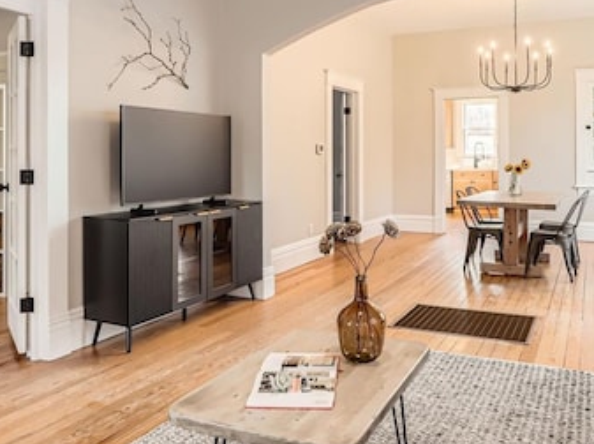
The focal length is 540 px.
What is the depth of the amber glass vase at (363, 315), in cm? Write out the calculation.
Edge pixels: (361, 274), (361, 364)
Real size ~ 33.0 cm
Apparent size = 364 - 274 = 90 px
Depth = focal length * real size / apparent size = 540 * 33.0 / 90 = 198.0 cm
